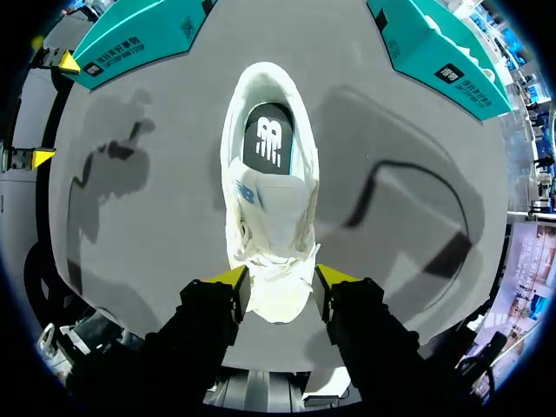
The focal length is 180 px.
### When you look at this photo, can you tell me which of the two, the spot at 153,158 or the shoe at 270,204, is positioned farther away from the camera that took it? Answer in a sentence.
From the camera's viewpoint, the farther of the spot at 153,158 and the shoe at 270,204 is the spot at 153,158.

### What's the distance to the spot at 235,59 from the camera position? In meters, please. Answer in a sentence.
The spot at 235,59 is at a depth of 0.237 metres.

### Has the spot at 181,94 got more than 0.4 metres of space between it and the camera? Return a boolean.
false

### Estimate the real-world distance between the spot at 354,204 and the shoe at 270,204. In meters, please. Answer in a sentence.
Going straight from the spot at 354,204 to the shoe at 270,204 covers 0.165 metres.

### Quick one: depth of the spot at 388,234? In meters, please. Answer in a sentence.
Seen from the camera, the spot at 388,234 lies at a depth of 0.247 metres.

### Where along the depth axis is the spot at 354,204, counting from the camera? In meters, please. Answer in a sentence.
The spot at 354,204 is at a depth of 0.245 metres.

